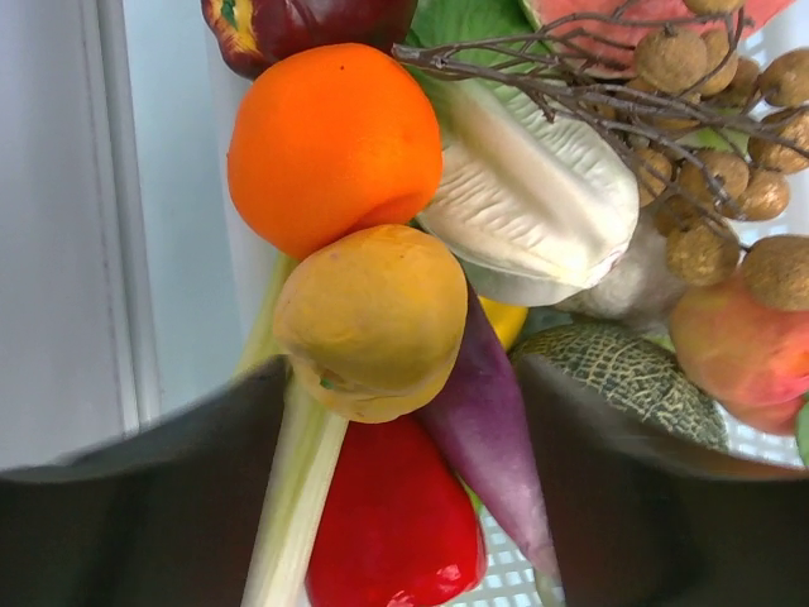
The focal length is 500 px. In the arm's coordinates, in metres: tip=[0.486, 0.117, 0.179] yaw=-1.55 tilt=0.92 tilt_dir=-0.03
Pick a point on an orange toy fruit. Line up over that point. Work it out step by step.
Orange toy fruit: pixel (335, 152)
Spot straight below the gripper: (402, 366)
Gap right in the picture ~ -0.019 m
Gap up in the picture ~ 0.061 m
Picture right, in the arm's axes = (cos(yaw), sin(yaw)) = (cos(-1.55), sin(-1.55)) = (0.021, -1.000)
Picture up, in the arm's axes = (-sin(yaw), cos(yaw)) = (1.000, 0.021)
Move = gap right * picture right + gap up * picture up = -0.019 * (0.021, -1.000) + 0.061 * (1.000, 0.021) = (0.061, 0.020) m
Target = tip + move = (0.486, 0.117) + (0.061, 0.020) = (0.547, 0.137) m
Length of the move = sqrt(0.061**2 + 0.020**2) = 0.064 m
Lined up already (within 0.02 m)? 0.064 >= 0.02, so no
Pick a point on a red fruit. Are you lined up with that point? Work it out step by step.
Red fruit: pixel (400, 538)
Spot straight below the gripper: (402, 366)
Gap right in the picture ~ 0.000 m
Gap up in the picture ~ -0.064 m
Picture right, in the arm's axes = (cos(yaw), sin(yaw)) = (cos(-1.55), sin(-1.55)) = (0.021, -1.000)
Picture up, in the arm's axes = (-sin(yaw), cos(yaw)) = (1.000, 0.021)
Move = gap right * picture right + gap up * picture up = 0.000 * (0.021, -1.000) + (-0.064) * (1.000, 0.021) = (-0.064, -0.001) m
Target = tip + move = (0.486, 0.117) + (-0.064, -0.001) = (0.422, 0.116) m
Length of the move = sqrt((-0.064)**2 + (-0.001)**2) = 0.064 m
Lined up (within 0.02 m)? 0.064 >= 0.02, so no
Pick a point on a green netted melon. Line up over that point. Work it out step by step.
Green netted melon: pixel (636, 373)
Spot straight below the gripper: (402, 366)
Gap right in the picture ~ 0.100 m
Gap up in the picture ~ -0.009 m
Picture right, in the arm's axes = (cos(yaw), sin(yaw)) = (cos(-1.55), sin(-1.55)) = (0.021, -1.000)
Picture up, in the arm's axes = (-sin(yaw), cos(yaw)) = (1.000, 0.021)
Move = gap right * picture right + gap up * picture up = 0.100 * (0.021, -1.000) + (-0.009) * (1.000, 0.021) = (-0.007, -0.100) m
Target = tip + move = (0.486, 0.117) + (-0.007, -0.100) = (0.479, 0.017) m
Length of the move = sqrt((-0.007)**2 + (-0.100)**2) = 0.100 m
Lined up already (within 0.02 m)? 0.100 >= 0.02, so no
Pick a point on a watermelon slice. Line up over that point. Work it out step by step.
Watermelon slice: pixel (620, 34)
Spot straight below the gripper: (402, 366)
Gap right in the picture ~ 0.077 m
Gap up in the picture ~ 0.112 m
Picture right, in the arm's axes = (cos(yaw), sin(yaw)) = (cos(-1.55), sin(-1.55)) = (0.021, -1.000)
Picture up, in the arm's axes = (-sin(yaw), cos(yaw)) = (1.000, 0.021)
Move = gap right * picture right + gap up * picture up = 0.077 * (0.021, -1.000) + 0.112 * (1.000, 0.021) = (0.114, -0.075) m
Target = tip + move = (0.486, 0.117) + (0.114, -0.075) = (0.600, 0.042) m
Length of the move = sqrt(0.114**2 + (-0.075)**2) = 0.136 m
Lined up already (within 0.02 m)? 0.136 >= 0.02, so no
